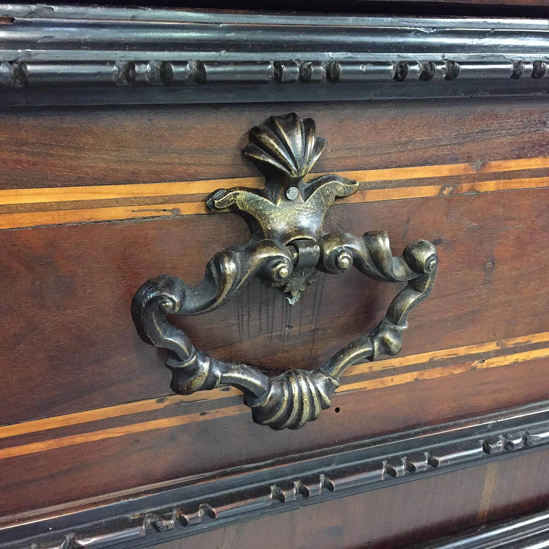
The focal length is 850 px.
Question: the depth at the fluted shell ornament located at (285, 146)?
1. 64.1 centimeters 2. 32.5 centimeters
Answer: 2

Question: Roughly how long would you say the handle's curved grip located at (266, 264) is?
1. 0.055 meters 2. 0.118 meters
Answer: 2

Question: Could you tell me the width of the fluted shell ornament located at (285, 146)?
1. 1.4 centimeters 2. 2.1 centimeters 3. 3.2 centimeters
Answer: 3

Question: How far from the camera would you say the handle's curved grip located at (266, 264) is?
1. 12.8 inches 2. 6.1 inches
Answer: 1

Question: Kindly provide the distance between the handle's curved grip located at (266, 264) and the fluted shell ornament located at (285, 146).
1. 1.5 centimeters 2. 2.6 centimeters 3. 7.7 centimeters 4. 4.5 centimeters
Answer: 4

